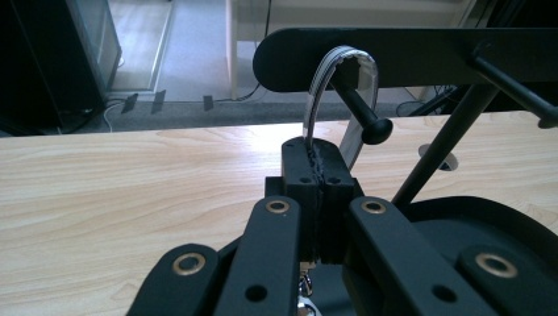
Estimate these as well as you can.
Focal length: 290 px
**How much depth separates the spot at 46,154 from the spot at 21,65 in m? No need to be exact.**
By about 0.60 metres.

